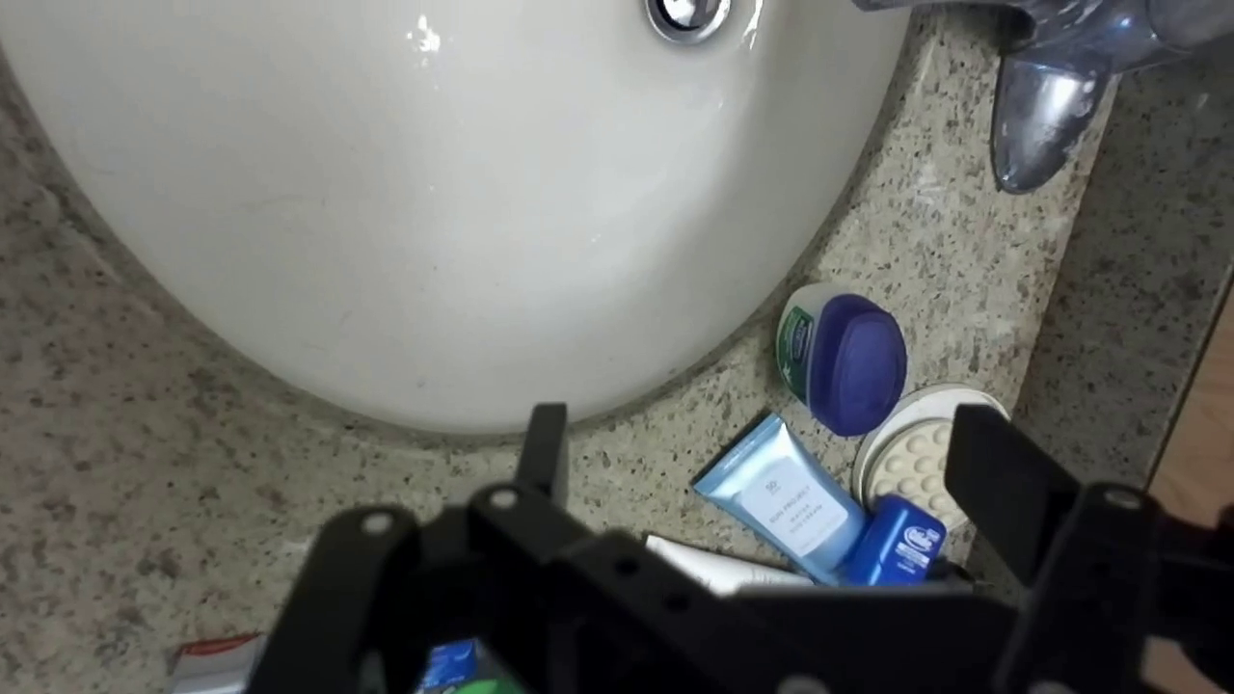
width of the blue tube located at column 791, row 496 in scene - 4.7 cm
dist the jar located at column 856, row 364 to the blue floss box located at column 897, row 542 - 12.0 cm
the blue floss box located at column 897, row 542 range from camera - 34.2 cm
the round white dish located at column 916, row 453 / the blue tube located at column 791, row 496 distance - 6.7 cm
